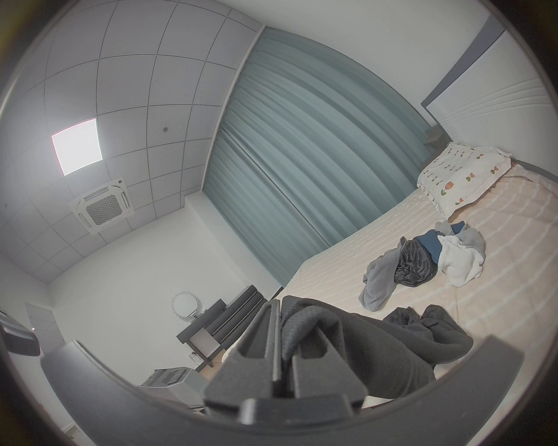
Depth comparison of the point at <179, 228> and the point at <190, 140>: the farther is the point at <179, 228>.
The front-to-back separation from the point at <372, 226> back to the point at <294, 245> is 118 cm.
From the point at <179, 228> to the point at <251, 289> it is 203 cm.
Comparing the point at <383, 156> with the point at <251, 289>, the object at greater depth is the point at <251, 289>.
